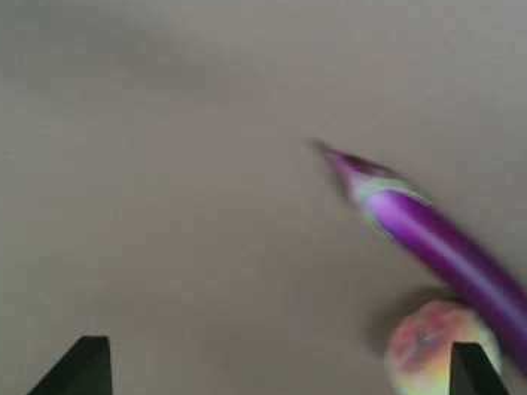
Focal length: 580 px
Taking leftward in the camera view as positive, is the sideways position of the eggplant minus that of the gripper negative or positive? -> negative
Would taping a card over the left half of the image leave the peach mostly uncovered? -> yes
If you pan a magnifier downward starting at the photo's top edge, which of the peach or the eggplant does it pass over first? -> the eggplant
If this picture were rotated 90 degrees counterclockwise, which of the eggplant or the peach would be further left? -> the eggplant
